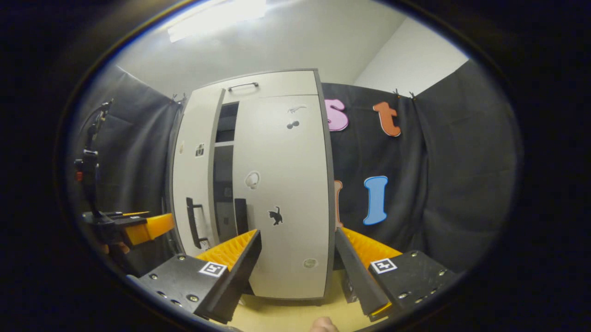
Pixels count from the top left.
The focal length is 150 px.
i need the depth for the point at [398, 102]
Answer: 70.1 cm
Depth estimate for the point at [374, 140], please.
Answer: 70.0 cm
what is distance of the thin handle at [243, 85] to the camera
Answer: 41.2 cm
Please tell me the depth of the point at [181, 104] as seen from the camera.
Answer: 70.1 cm
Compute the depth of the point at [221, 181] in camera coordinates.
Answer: 63.4 cm
